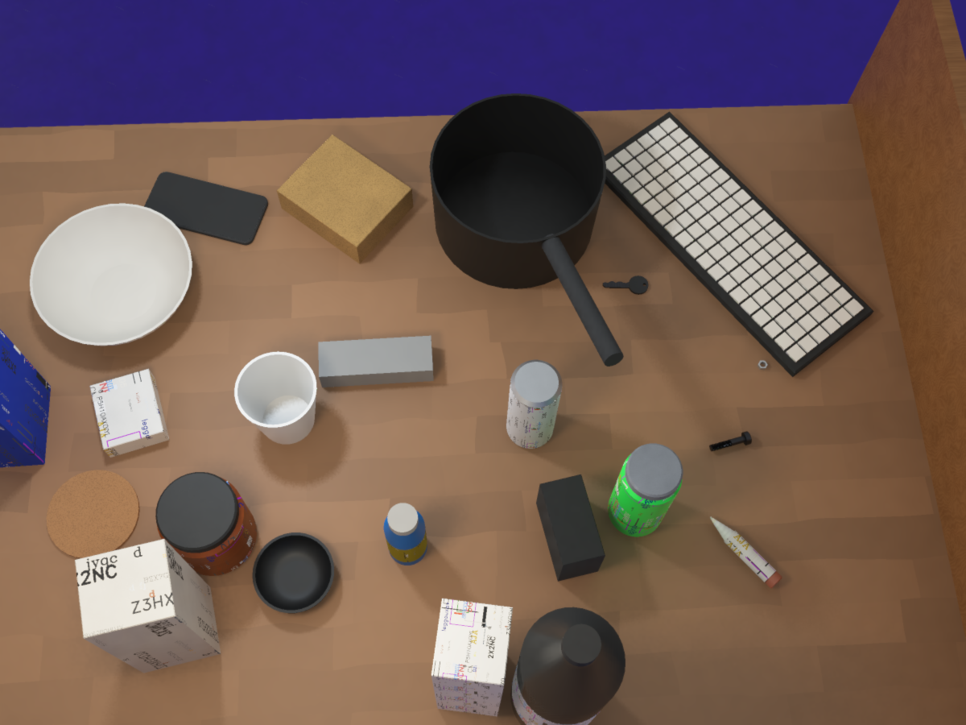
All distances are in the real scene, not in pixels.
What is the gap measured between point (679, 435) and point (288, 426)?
0.434 metres

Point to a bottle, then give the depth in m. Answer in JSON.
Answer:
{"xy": [406, 534], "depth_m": 1.119}

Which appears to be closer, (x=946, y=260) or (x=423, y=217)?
(x=946, y=260)

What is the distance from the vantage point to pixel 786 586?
1.209m

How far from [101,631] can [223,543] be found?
173 millimetres

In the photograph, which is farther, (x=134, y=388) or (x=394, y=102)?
(x=394, y=102)

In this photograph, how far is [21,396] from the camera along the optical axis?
119.3cm

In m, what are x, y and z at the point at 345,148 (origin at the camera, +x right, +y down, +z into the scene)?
(-0.166, -0.259, 1.372)

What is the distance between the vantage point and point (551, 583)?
1.206m

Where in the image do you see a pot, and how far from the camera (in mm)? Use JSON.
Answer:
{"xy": [522, 196], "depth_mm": 1394}

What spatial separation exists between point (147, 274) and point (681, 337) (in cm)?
63.5

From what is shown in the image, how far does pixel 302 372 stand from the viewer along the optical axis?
1227mm

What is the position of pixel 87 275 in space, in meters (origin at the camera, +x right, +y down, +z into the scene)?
(-0.468, -0.102, 1.339)

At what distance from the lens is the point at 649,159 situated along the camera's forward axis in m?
1.402

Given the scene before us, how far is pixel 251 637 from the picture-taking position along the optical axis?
117.9cm

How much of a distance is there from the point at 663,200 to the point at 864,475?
40.0 centimetres

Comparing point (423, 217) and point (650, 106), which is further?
point (650, 106)

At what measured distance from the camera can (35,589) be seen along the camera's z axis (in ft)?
3.924

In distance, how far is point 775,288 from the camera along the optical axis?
133.2cm
